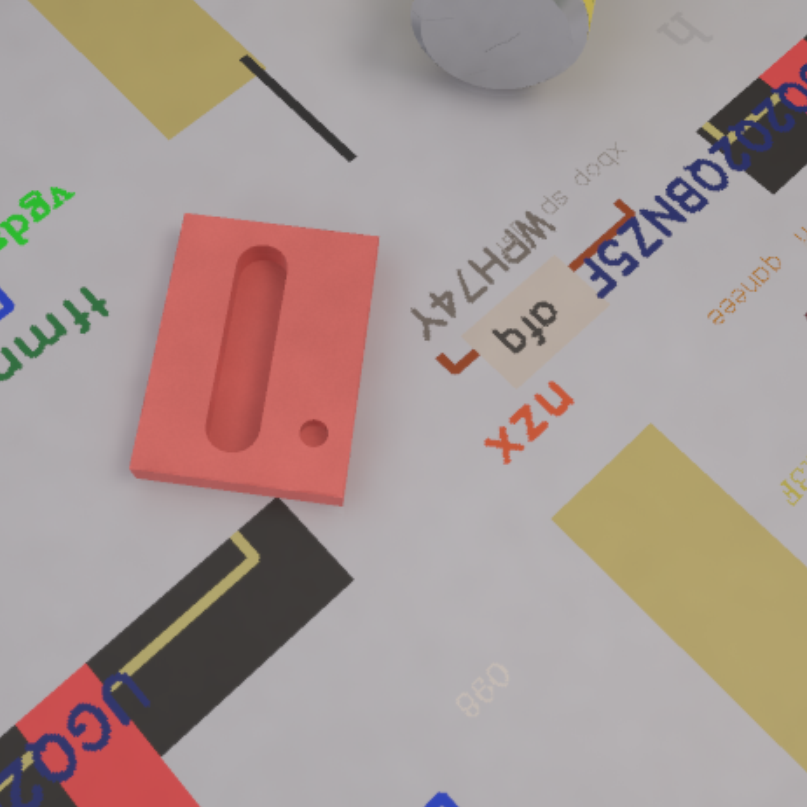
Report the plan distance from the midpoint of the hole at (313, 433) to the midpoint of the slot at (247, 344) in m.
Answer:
0.032
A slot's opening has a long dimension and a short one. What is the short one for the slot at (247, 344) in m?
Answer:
0.015
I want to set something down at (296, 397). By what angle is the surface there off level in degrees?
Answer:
0
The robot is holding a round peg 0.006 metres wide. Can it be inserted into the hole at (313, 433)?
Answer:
Yes
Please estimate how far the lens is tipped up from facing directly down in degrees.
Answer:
20
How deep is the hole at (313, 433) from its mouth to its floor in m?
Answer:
0.005
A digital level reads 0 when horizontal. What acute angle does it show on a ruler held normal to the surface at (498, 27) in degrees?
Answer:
0
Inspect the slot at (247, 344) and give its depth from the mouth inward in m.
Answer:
0.009
